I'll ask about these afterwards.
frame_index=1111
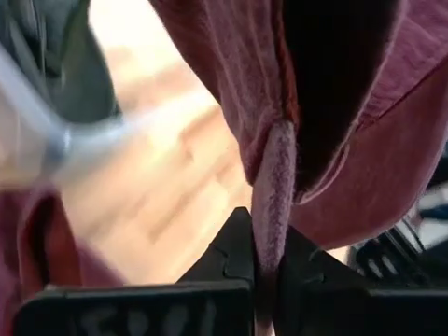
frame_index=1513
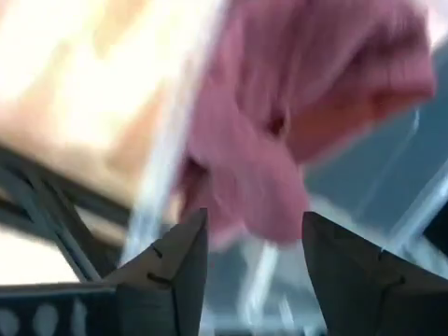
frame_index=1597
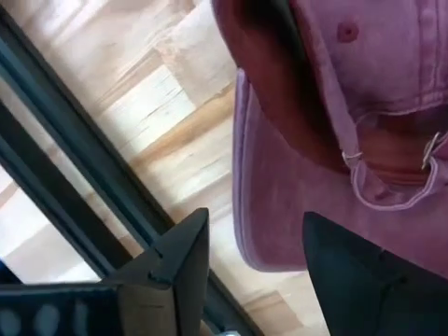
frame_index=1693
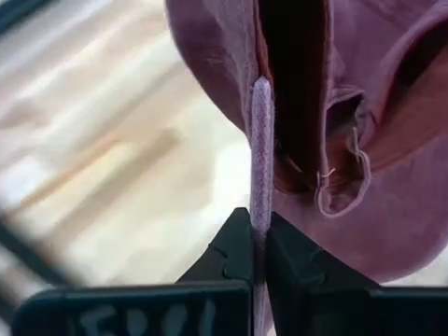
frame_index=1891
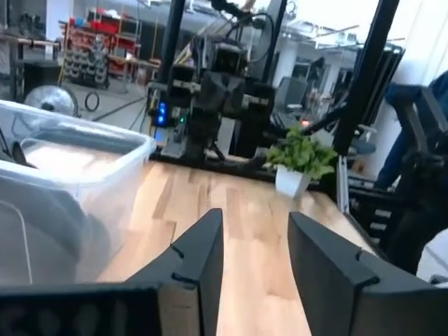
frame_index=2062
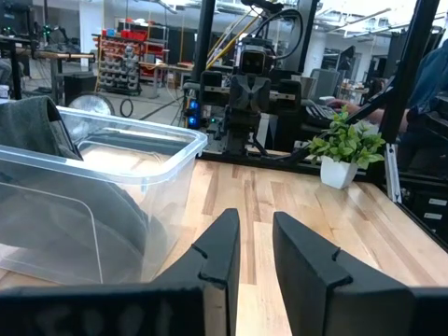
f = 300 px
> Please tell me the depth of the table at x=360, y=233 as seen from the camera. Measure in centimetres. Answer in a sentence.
Measured from the camera, the table at x=360, y=233 is 47.5 cm away.
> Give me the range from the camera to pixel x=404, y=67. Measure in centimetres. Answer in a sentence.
Pixel x=404, y=67 has a depth from the camera of 65.8 cm.
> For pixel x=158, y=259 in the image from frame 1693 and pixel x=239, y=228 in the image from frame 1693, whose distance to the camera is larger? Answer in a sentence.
Comparing pixel x=158, y=259 in the image from frame 1693 with pixel x=239, y=228 in the image from frame 1693, the object at greater depth is pixel x=158, y=259 in the image from frame 1693.
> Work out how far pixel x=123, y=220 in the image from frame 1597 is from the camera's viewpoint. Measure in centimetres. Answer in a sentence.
The range from the camera to pixel x=123, y=220 in the image from frame 1597 is 20.8 cm.
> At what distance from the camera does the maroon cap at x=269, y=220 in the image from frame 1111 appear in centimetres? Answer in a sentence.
From where the picture was taken, the maroon cap at x=269, y=220 in the image from frame 1111 is about 7.5 cm away.
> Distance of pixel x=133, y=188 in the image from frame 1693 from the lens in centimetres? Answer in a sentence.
The depth at pixel x=133, y=188 in the image from frame 1693 is 37.5 cm.
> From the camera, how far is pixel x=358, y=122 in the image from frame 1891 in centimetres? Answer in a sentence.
Pixel x=358, y=122 in the image from frame 1891 appears at a camera distance of 73.4 cm.
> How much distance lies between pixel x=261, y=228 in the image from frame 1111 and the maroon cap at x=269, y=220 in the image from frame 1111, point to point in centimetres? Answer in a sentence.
The 3D distance between pixel x=261, y=228 in the image from frame 1111 and the maroon cap at x=269, y=220 in the image from frame 1111 comes to 0.5 cm.
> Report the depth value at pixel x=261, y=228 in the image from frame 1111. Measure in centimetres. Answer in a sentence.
The image puts pixel x=261, y=228 in the image from frame 1111 at a depth of 7.8 cm.
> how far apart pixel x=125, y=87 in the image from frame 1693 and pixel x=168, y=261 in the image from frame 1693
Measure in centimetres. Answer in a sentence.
The actual distance between pixel x=125, y=87 in the image from frame 1693 and pixel x=168, y=261 in the image from frame 1693 is close to 22.4 cm.
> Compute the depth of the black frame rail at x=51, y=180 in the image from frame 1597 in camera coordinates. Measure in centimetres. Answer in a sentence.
From the lens, the black frame rail at x=51, y=180 in the image from frame 1597 is about 22.2 cm away.
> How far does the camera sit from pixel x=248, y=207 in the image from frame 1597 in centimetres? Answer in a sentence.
Judging by eye, pixel x=248, y=207 in the image from frame 1597 is 14.3 cm from the camera.
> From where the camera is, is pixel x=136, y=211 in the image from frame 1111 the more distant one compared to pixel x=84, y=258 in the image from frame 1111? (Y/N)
Y.
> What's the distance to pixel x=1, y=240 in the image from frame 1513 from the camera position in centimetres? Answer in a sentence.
The z-distance from the camera to pixel x=1, y=240 in the image from frame 1513 is 32.1 cm.
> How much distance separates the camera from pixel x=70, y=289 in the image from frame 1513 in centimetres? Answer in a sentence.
Pixel x=70, y=289 in the image from frame 1513 lies at roughly 3.6 cm from the camera.
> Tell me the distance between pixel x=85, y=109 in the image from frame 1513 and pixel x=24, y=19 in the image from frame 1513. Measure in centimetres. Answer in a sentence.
The direct distance between pixel x=85, y=109 in the image from frame 1513 and pixel x=24, y=19 in the image from frame 1513 works out to 7.7 cm.
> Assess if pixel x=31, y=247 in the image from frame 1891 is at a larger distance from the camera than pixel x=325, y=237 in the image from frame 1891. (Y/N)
Y.
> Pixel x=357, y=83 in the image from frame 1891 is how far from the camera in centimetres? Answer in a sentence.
In camera coordinates, pixel x=357, y=83 in the image from frame 1891 has a depth of 70.4 cm.
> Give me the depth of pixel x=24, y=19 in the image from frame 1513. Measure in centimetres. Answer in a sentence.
From where the picture was taken, pixel x=24, y=19 in the image from frame 1513 is about 22.5 cm away.
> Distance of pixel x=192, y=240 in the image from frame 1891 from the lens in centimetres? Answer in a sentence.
The distance between the lens and pixel x=192, y=240 in the image from frame 1891 is 8.0 cm.
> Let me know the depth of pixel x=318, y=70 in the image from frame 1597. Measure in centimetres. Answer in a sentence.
Pixel x=318, y=70 in the image from frame 1597 is at a depth of 11.7 cm.
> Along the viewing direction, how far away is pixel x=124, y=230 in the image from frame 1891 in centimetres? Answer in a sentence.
Pixel x=124, y=230 in the image from frame 1891 appears at a camera distance of 39.0 cm.
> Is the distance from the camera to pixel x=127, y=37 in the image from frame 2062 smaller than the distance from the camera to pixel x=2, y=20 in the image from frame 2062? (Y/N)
N.
